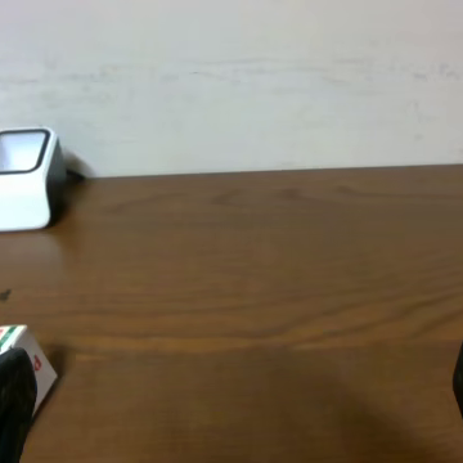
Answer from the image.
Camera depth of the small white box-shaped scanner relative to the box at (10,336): farther.
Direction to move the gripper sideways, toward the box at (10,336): left.
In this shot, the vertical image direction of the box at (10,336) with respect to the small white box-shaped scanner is down.
